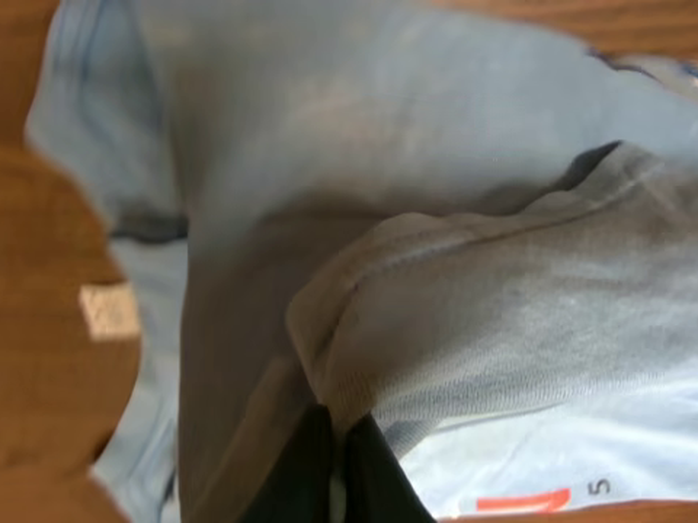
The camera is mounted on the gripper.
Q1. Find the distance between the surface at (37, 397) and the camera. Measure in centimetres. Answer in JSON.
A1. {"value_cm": 22.7}

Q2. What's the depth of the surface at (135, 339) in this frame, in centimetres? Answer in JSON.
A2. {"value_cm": 21.6}

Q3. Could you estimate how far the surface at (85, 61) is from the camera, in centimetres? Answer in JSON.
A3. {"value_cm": 16.1}

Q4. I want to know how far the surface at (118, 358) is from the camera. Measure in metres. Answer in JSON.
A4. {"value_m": 0.220}

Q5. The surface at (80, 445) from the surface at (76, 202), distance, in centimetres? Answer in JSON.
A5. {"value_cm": 13.8}

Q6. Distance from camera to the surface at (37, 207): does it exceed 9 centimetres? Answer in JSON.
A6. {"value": true}

